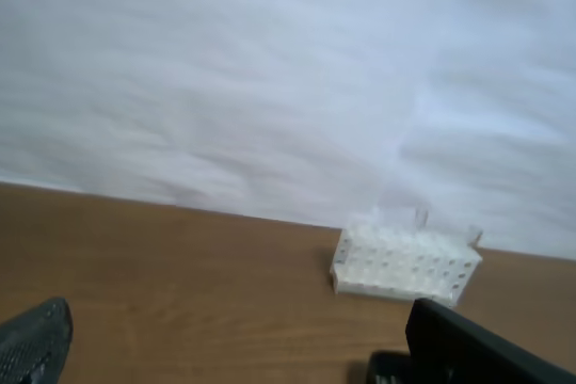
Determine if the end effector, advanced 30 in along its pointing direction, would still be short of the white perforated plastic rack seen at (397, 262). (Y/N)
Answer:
N
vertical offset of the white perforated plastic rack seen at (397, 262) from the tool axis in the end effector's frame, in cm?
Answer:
It's 22.0 cm down in the gripper's frame.
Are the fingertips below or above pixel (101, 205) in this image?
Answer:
The fingertips appear below pixel (101, 205) in the image.
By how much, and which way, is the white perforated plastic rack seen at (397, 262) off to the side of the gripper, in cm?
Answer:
Should be 21.0 cm to the right.
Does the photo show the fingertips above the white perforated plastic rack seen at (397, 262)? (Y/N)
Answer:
N.
